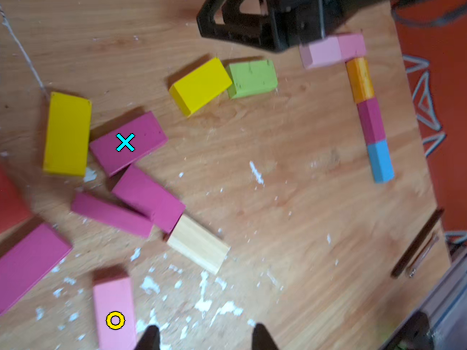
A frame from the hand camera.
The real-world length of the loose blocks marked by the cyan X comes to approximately 6.0 cm.
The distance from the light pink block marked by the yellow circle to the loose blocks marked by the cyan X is 13.6 cm.
